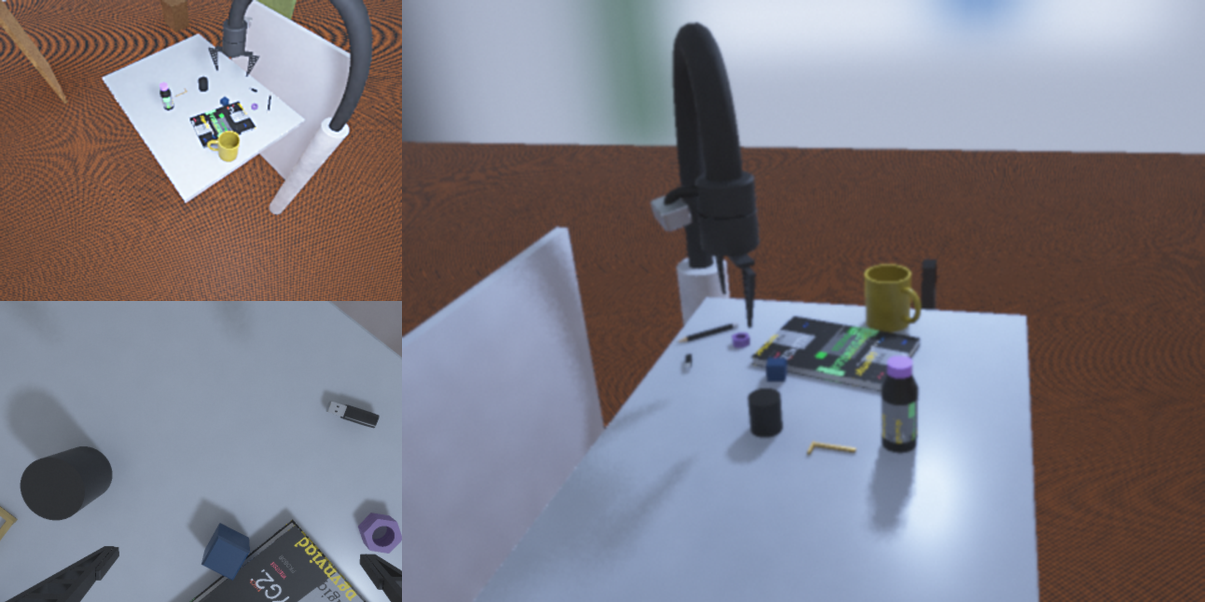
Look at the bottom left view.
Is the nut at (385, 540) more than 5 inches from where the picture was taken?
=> Yes
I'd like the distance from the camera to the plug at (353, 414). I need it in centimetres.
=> Around 22.8 centimetres.
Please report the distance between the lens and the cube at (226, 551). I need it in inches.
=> I'd estimate 9.4 inches.
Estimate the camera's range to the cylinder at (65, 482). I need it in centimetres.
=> It's roughly 22.1 centimetres from the lens.
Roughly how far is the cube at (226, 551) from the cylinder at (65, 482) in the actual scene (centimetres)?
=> Around 11.8 centimetres, point to point.
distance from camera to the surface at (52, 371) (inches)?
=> It's about 10.2 inches away.
